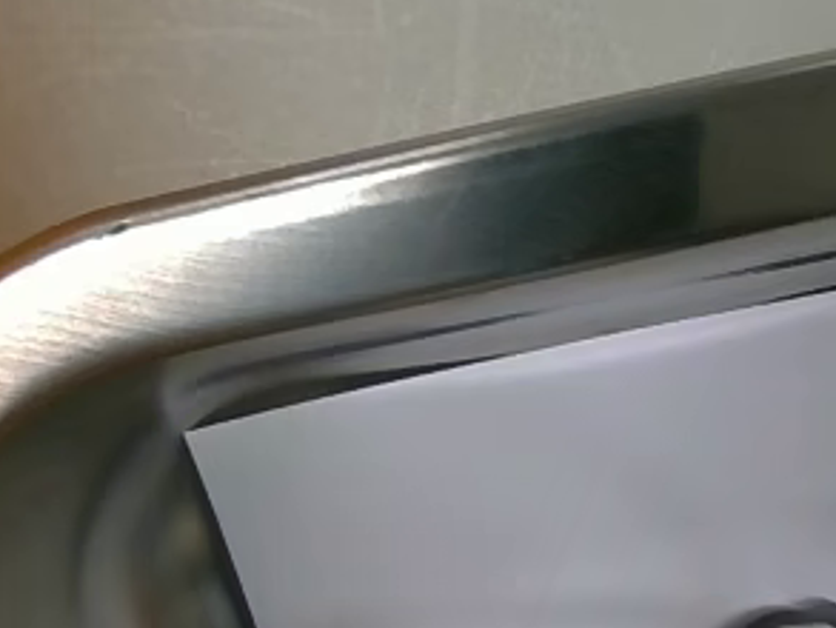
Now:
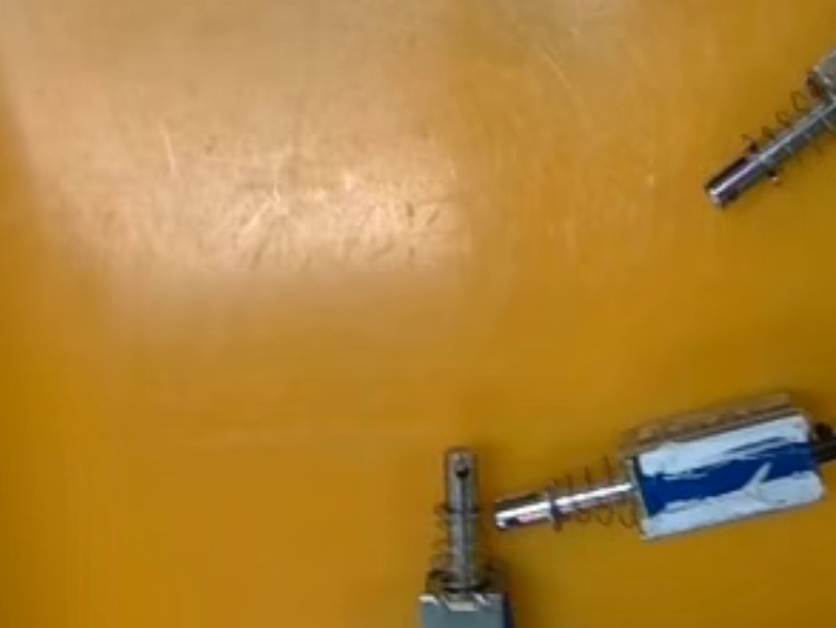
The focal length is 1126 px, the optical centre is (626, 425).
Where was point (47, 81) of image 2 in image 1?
out of view
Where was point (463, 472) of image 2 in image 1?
out of view
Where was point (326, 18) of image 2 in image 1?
out of view
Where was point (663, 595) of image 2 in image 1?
out of view
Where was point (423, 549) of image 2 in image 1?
out of view
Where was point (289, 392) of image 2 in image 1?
out of view
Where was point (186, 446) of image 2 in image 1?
out of view
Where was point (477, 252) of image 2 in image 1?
out of view
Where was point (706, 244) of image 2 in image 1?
out of view
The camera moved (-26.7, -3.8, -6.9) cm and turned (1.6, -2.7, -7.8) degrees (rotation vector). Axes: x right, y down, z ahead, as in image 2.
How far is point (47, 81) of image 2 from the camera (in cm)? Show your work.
Match in image 1: out of view, so can't triangulate
Depth ~ 17.8 cm
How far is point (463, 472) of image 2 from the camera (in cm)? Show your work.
Match in image 1: out of view, so can't triangulate
Depth ~ 18.2 cm
